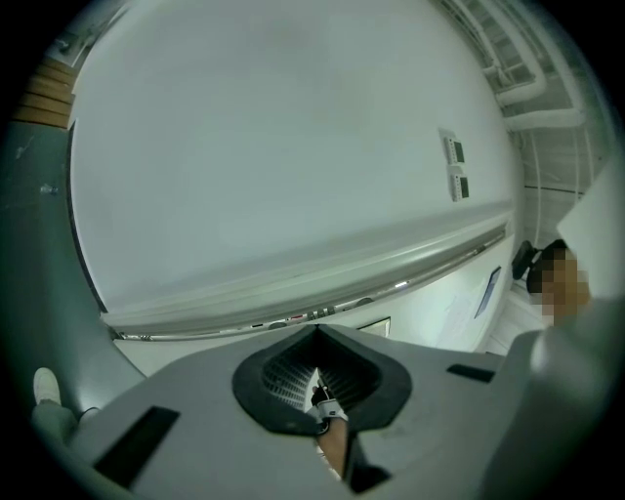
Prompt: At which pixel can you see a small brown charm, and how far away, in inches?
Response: I can't answer that: there isn't a small brown charm in the photo.

